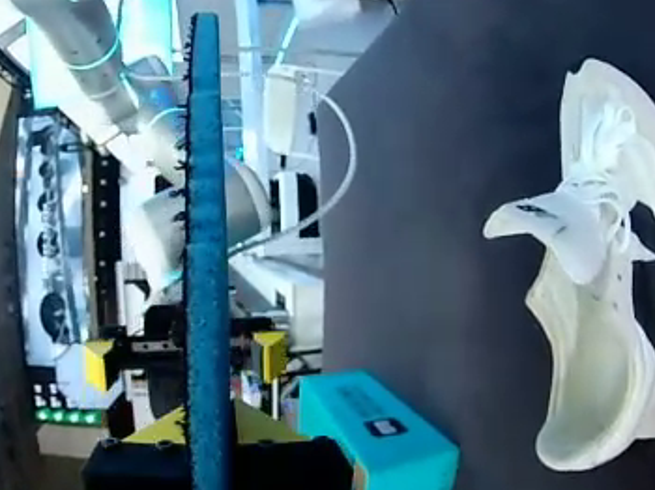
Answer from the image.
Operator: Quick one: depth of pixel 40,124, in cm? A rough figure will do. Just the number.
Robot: 519
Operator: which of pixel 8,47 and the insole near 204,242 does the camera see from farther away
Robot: pixel 8,47
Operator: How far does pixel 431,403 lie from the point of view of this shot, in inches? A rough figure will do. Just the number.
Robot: 22
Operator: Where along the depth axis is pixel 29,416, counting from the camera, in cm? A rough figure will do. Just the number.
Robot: 491
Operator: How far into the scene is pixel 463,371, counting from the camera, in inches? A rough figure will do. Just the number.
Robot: 19
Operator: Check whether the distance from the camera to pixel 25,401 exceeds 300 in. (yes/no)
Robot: No
